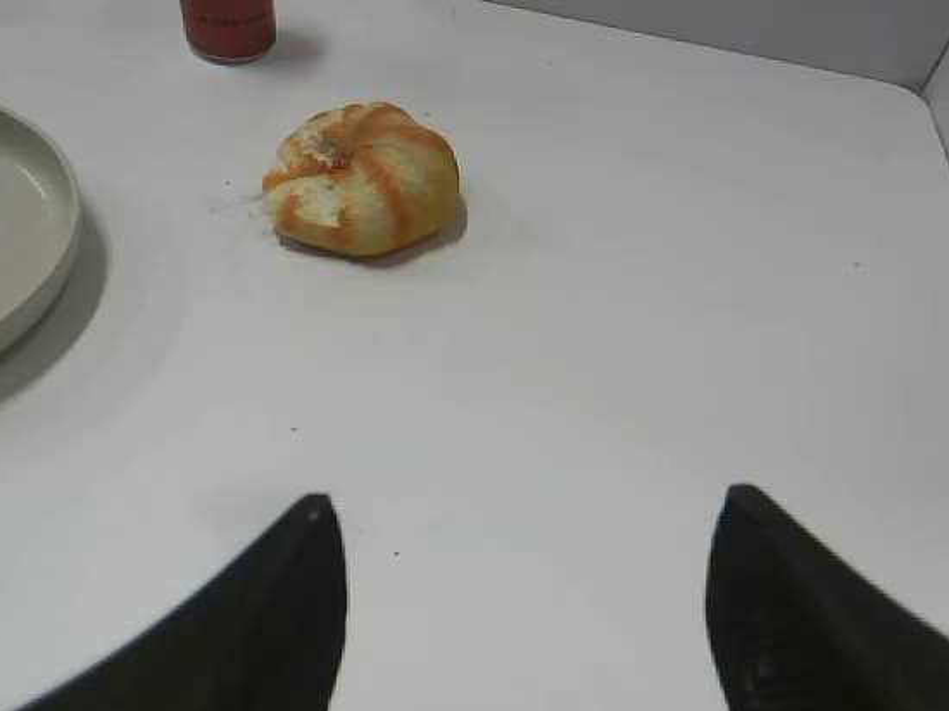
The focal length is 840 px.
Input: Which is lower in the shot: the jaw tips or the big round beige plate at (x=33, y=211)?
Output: the jaw tips
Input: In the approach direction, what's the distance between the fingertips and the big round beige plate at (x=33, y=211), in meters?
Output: 0.339 m
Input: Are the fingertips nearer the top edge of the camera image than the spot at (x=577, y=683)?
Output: yes
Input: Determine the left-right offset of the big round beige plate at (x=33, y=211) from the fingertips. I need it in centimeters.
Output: left: 24.8 cm
